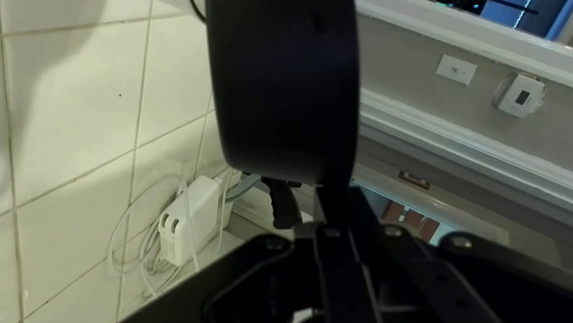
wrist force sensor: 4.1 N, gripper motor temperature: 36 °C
[request] Identify whichever of the surface at (x=312, y=76) and the surface at (x=509, y=50) lies farther from the camera.
[reply] The surface at (x=509, y=50).
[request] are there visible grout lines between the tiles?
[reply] yes, you can see grout lines running between the pale tiles.
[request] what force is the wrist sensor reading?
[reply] the wrist force sensor is reading 4.1 N.
[request] How far into the scene is the surface at (x=540, y=117), counting from the camera?
[reply] 137.3 cm.
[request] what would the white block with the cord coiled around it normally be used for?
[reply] it looks like a power adapter, which is normally used to power or charge a device such as a laptop.
[request] Let me know the depth of the surface at (x=21, y=289).
[reply] 31.2 cm.
[request] How much distance separates the camera from the point seen at (x=74, y=107)?
[reply] 28.0 cm.
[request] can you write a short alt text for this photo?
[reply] a tilted view past a dark gripper, with pale tiles on one side and a grey wall with white trim on the other.
